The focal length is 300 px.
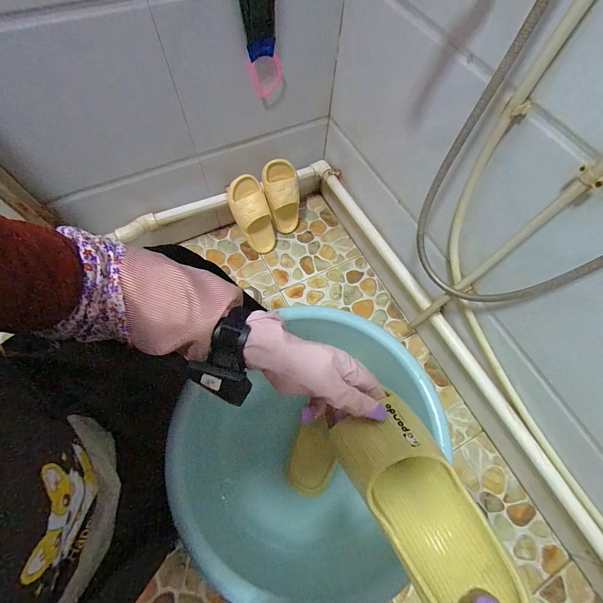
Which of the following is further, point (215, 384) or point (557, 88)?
point (557, 88)

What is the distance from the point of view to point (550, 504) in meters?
0.717

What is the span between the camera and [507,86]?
39.8 cm

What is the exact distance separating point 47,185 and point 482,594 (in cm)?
92.5

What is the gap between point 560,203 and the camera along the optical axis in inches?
15.11

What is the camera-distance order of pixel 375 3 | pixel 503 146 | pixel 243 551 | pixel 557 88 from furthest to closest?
1. pixel 375 3
2. pixel 243 551
3. pixel 503 146
4. pixel 557 88

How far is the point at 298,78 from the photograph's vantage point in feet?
2.343

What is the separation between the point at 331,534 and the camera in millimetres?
511

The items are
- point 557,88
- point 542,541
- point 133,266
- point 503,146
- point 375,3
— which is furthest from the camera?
point 542,541

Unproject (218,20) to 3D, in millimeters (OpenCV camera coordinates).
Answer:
(-150, -511, 539)

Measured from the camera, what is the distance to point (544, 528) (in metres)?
0.695

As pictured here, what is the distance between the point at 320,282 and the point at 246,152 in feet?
1.410

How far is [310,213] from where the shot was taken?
1.062m

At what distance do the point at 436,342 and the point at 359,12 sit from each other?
2.669 feet

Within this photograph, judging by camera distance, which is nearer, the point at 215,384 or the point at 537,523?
the point at 215,384

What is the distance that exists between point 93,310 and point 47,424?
15.2 centimetres

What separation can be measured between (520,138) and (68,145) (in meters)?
0.800

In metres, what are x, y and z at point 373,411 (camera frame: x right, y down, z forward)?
(0.073, 0.113, 0.302)

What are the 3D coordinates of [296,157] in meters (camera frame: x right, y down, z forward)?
(-0.015, -0.436, 0.896)

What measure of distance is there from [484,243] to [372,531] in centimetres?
53.6

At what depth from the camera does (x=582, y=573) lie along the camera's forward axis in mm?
652

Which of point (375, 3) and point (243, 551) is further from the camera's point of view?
point (375, 3)

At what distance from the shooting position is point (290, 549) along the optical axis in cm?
49.8
